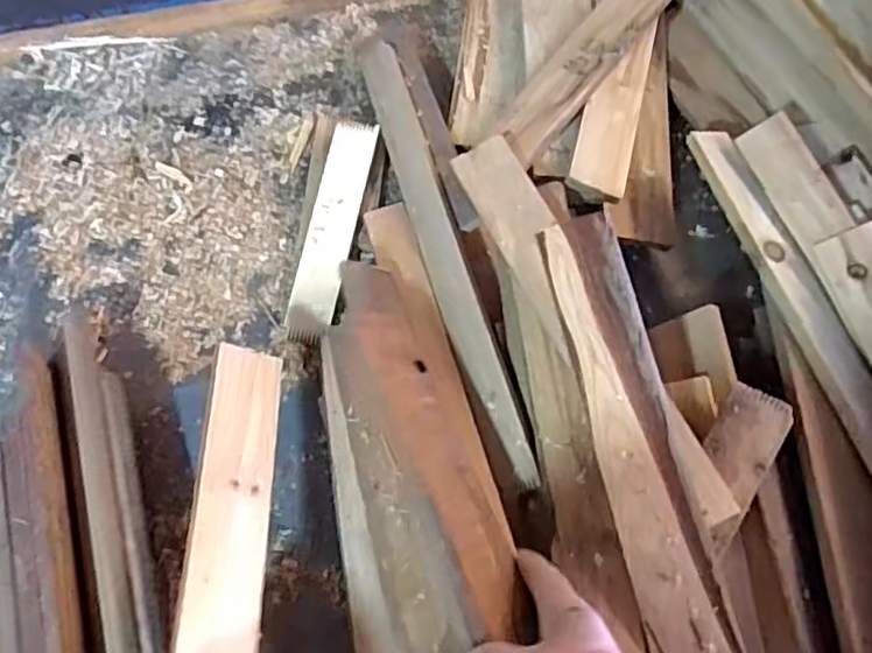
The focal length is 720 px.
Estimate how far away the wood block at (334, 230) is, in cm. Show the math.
Opposite edges: (352, 121), (314, 341)
True size: about 22.8 cm
Size in the image = sqrt((352 - 314)^2 + (341 - 121)^2) = 223 px
Distance from the camera = focal length * true size / size in the image = 720 * 22.8 / 223 = 73.6 cm
